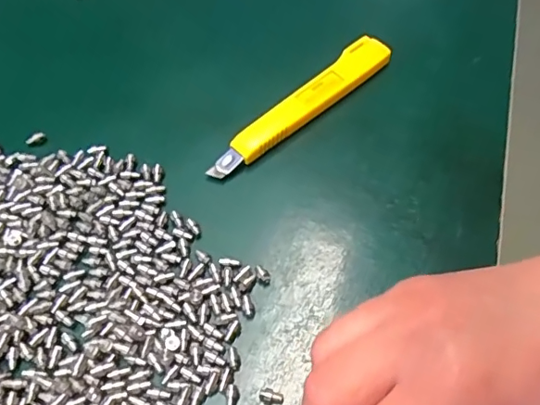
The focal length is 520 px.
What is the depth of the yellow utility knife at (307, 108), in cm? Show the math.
Edge pixels: (211, 176), (383, 43)
Physical span parallel to the image plane ≈ 12.2 cm
Span in the image = √((383 - 211)² + (176 - 43)²) = 217 px
Depth = focal length × physical span / span in the image = 520 × 12.2 / 217 = 29.2 cm
